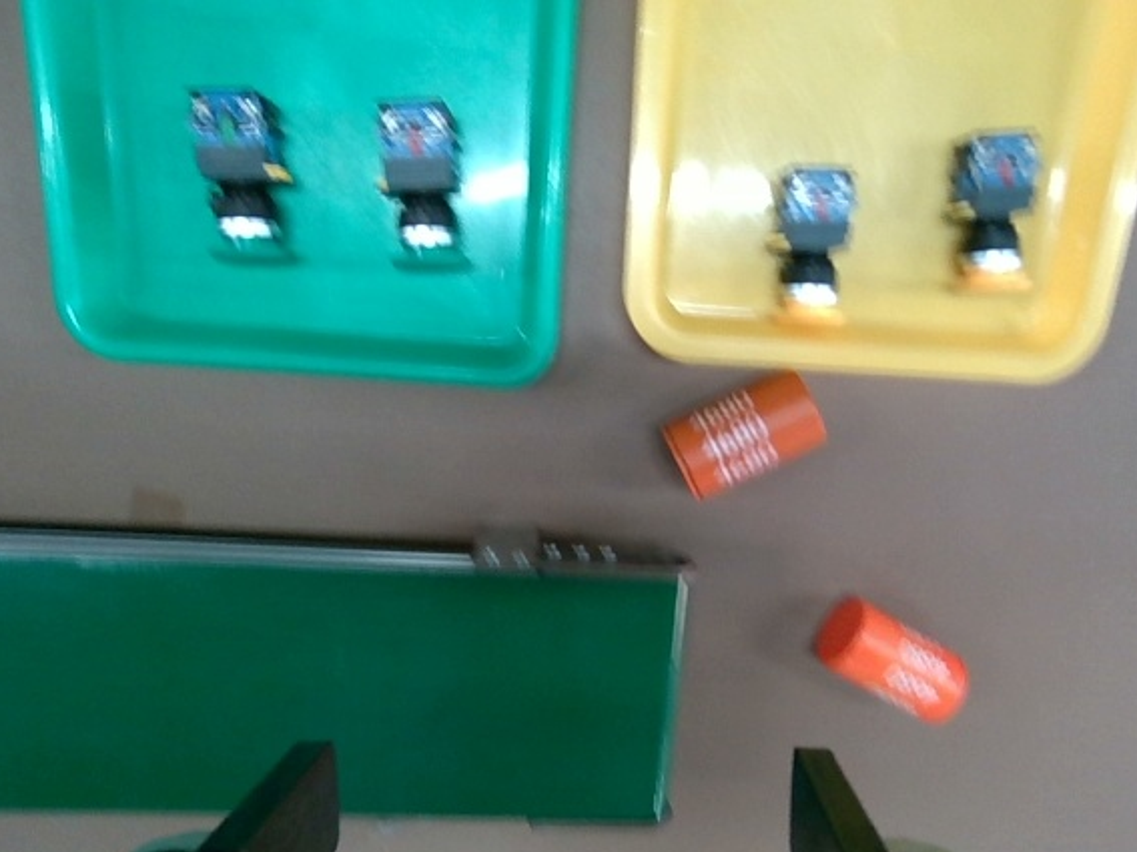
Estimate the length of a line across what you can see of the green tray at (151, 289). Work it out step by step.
Actual span ≈ 25.4 cm
Opposite edges: (45, 193), (564, 193)
Span in pixels = 564 − 45 = 519 px
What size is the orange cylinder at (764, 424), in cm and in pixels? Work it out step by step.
Actual span ≈ 8.2 cm
Opposite edges: (681, 466), (814, 400)
Span in pixels = √((814 − 681)² + (466 − 400)²) = 148 px
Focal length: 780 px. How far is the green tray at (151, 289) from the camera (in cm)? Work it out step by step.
Distance = focal length × actual span / span in pixels = 780 × 25.4 / 519 = 38.2 cm
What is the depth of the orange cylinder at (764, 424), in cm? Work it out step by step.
Distance = focal length × actual span / span in pixels = 780 × 8.2 / 148 = 43.2 cm
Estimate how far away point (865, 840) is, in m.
0.116
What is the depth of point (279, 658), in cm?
39.9
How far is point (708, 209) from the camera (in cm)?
41.9
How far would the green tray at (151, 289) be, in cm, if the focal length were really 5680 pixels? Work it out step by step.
Distance = focal length × actual span / span in pixels = 5680 × 25.4 / 519 = 278.0 cm
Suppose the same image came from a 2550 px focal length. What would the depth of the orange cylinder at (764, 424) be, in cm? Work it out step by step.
Distance = focal length × actual span / span in pixels = 2550 × 8.2 / 148 = 141.3 cm
